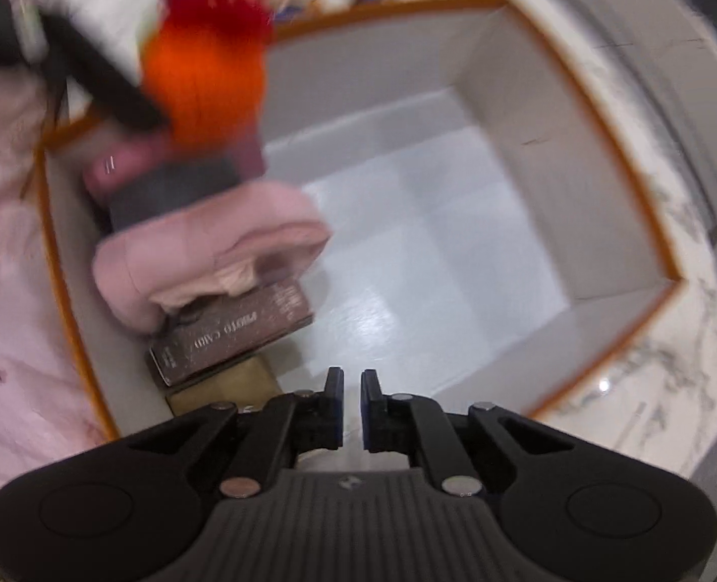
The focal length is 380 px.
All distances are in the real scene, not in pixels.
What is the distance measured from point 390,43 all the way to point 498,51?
78 millimetres

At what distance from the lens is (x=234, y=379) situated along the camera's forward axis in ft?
0.67

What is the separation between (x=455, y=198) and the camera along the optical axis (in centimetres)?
26.1

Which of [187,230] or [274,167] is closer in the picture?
[187,230]

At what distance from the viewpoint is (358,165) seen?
0.879ft

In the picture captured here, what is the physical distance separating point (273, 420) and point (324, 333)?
0.553ft

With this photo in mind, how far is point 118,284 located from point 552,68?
0.28 meters

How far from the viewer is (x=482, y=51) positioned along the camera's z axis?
0.737 ft

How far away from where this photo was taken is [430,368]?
0.24 metres

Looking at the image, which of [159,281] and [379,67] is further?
[379,67]

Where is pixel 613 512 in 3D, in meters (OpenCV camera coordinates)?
(0.042, 0.037, 0.044)

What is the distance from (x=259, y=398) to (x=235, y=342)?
0.121ft

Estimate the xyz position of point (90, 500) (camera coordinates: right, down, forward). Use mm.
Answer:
(-47, 36, 45)

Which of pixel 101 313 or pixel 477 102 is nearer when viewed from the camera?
pixel 101 313

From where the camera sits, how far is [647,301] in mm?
180

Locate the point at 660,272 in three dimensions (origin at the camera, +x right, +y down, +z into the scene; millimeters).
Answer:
(186, -12, 176)

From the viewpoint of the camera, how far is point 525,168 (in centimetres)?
24.3

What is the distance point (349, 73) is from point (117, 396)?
237 millimetres

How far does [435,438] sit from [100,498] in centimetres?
6.7

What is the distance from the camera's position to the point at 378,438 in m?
0.10

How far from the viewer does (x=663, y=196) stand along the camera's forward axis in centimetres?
24.7
